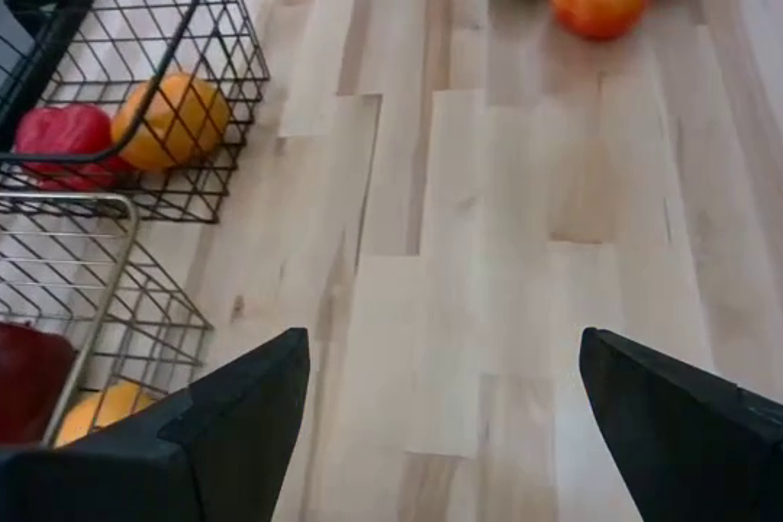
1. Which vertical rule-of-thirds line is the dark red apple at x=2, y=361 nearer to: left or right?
Left.
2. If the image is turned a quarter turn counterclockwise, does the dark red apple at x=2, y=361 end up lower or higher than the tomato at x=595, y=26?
Lower.
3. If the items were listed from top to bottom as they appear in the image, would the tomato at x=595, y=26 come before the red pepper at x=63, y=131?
Yes.
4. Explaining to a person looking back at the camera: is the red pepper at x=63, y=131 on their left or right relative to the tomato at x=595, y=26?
Right.
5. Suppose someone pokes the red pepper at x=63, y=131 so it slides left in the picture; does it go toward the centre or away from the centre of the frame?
Away from the centre.
